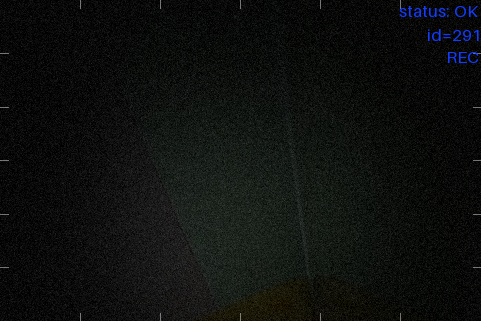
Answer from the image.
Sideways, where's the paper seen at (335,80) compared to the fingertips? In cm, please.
0.5 centimeters to the right
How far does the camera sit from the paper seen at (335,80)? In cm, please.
12.7 centimeters
